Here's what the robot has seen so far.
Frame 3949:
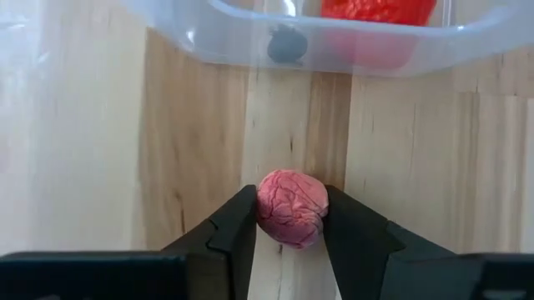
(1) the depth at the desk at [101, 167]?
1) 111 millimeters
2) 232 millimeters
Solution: 1
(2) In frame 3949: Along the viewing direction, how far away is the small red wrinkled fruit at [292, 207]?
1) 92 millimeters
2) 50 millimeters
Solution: 1
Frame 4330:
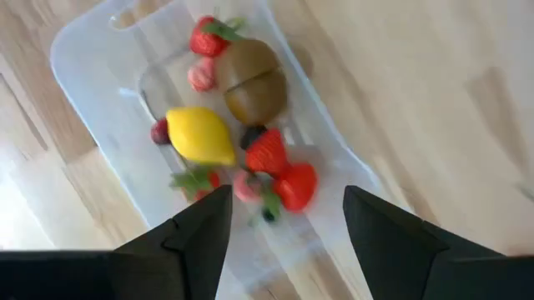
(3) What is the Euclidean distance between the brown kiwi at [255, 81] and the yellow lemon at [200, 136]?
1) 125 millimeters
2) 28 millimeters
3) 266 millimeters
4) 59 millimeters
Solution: 4
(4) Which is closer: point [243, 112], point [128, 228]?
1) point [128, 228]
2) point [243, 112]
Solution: 2
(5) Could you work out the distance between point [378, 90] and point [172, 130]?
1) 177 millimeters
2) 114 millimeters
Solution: 1
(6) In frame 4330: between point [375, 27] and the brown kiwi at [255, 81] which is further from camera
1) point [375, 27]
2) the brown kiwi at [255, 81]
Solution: 1
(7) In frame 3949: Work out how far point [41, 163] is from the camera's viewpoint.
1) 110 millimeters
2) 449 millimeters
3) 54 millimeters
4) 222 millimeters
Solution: 1
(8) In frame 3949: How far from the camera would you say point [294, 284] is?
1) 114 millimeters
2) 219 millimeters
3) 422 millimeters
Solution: 1
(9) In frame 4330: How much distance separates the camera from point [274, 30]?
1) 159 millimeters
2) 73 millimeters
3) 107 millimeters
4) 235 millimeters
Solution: 4
